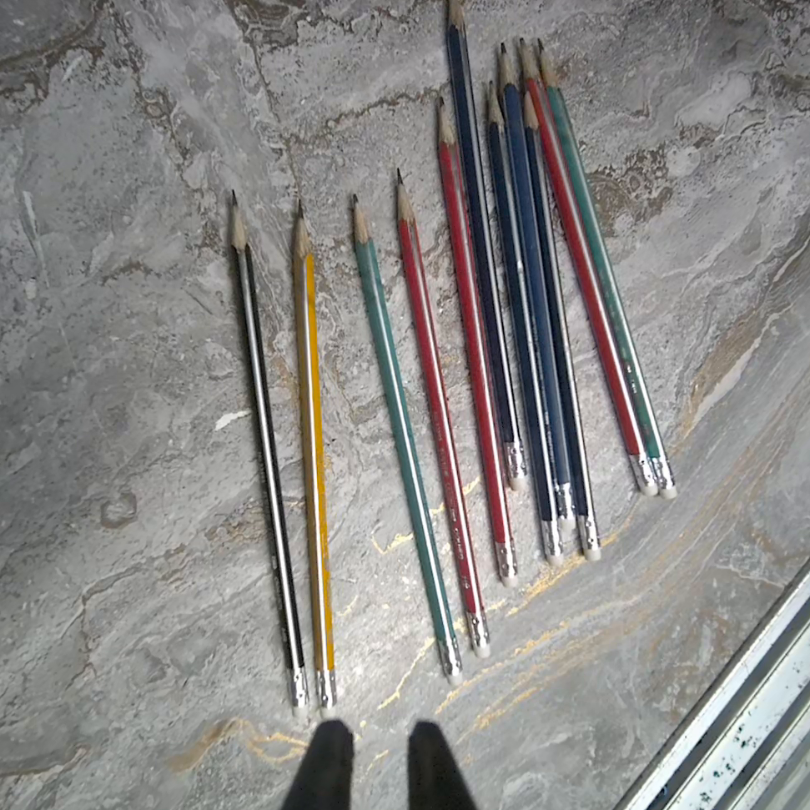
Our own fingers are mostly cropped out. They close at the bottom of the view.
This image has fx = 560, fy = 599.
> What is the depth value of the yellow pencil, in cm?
20.8 cm
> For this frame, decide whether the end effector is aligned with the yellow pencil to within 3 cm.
No
